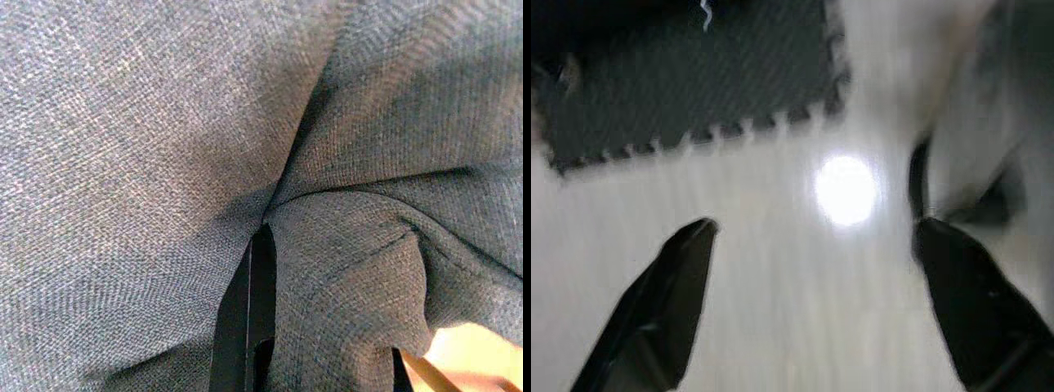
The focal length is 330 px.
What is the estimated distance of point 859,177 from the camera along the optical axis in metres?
0.500

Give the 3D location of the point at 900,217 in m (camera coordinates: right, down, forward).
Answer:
(0.158, 0.035, 0.497)

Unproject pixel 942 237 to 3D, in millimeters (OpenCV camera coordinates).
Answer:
(42, 12, 95)

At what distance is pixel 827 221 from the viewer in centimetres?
52.5

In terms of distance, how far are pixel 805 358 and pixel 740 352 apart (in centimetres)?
12.1

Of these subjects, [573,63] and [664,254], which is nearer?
[664,254]

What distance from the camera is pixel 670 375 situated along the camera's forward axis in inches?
2.88

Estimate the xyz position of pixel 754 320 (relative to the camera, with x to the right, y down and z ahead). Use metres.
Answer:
(-0.073, 0.224, 0.588)

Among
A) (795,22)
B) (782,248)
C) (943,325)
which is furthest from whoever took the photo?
(782,248)

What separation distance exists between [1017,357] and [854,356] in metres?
0.552

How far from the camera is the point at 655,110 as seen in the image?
0.544 meters

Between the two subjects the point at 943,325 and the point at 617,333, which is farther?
the point at 943,325

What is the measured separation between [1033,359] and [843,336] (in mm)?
536

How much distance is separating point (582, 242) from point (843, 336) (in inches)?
20.85

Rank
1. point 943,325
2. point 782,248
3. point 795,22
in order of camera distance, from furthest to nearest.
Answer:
1. point 782,248
2. point 795,22
3. point 943,325

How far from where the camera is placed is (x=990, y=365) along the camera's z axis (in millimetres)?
71

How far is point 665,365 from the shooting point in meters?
0.071

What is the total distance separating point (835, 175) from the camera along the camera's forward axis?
509 millimetres

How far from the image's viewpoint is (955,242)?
0.087 metres

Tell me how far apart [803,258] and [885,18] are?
1.233ft

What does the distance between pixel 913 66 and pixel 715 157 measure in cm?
32.7

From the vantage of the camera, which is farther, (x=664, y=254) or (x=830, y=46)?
(x=830, y=46)

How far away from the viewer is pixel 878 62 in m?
0.465
